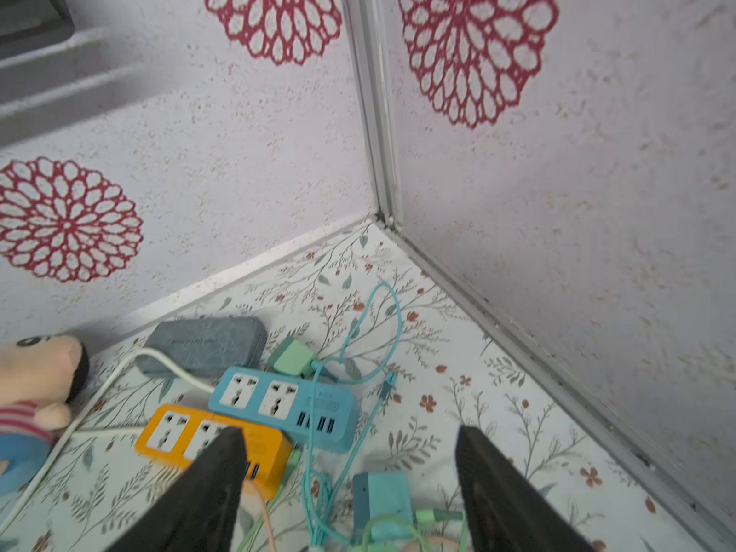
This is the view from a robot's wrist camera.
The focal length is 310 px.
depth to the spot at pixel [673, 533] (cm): 23.7
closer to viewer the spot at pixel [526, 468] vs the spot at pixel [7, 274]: spot at pixel [526, 468]
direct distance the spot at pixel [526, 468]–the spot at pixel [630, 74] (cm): 28.4
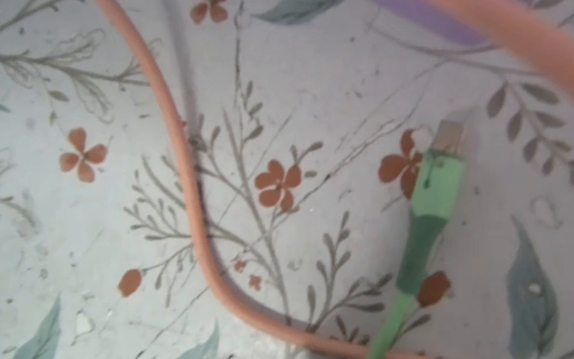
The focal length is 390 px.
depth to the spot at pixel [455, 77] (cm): 9.0
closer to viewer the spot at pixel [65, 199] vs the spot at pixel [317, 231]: spot at pixel [317, 231]
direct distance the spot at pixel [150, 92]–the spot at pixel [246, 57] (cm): 2.9
